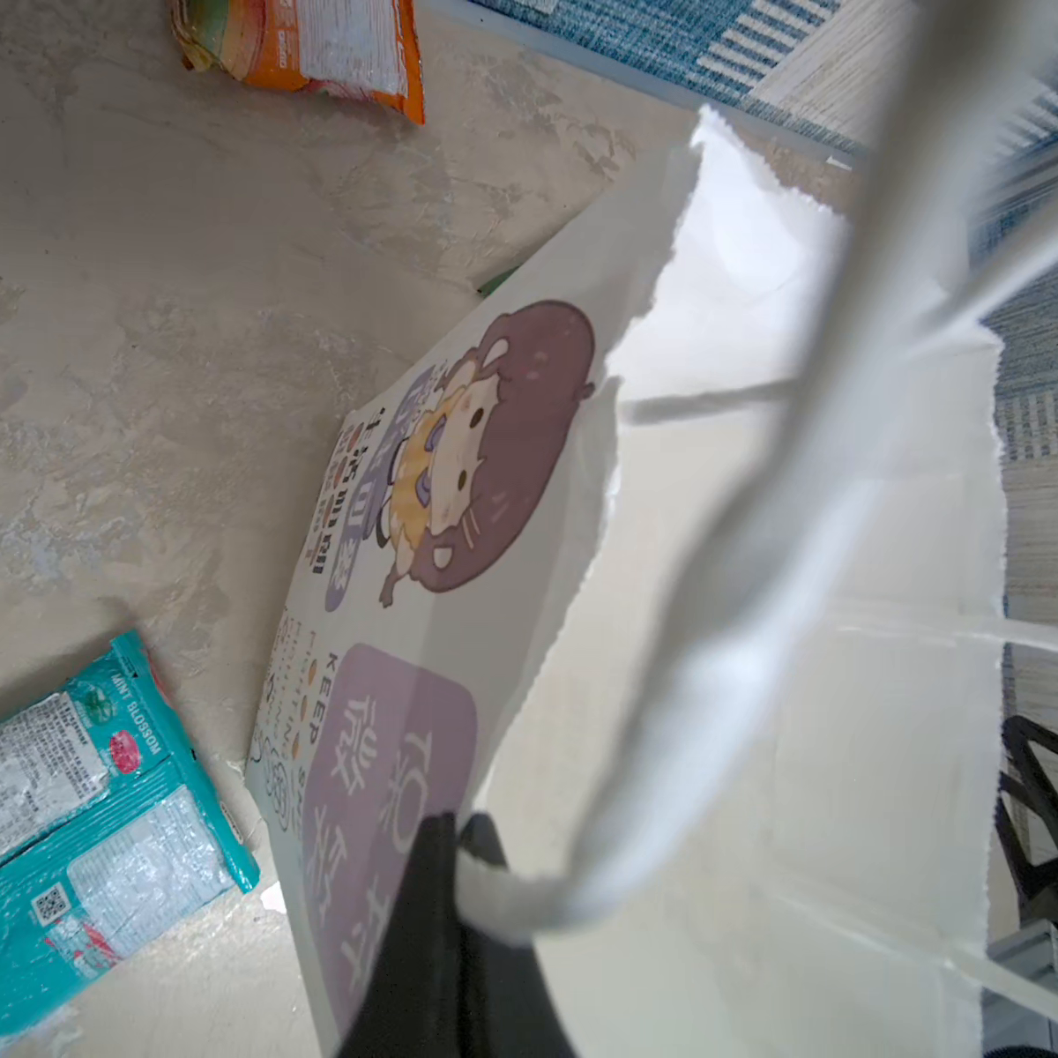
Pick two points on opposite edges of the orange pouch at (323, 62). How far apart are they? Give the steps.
Real span ≈ 14.1 cm
Opposite edges: (184, 62), (419, 62)
Apparent span = 419 - 184 = 235 px
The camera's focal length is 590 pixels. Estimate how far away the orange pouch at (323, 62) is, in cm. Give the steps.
Distance from the camera = focal length · real span / apparent span = 590 · 14.1 / 235 = 35.4 cm
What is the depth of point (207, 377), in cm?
33.3
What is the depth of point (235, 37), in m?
0.327
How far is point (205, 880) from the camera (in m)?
0.295
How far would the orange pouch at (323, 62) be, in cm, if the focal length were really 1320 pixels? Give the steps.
Distance from the camera = focal length · real span / apparent span = 1320 · 14.1 / 235 = 79.2 cm
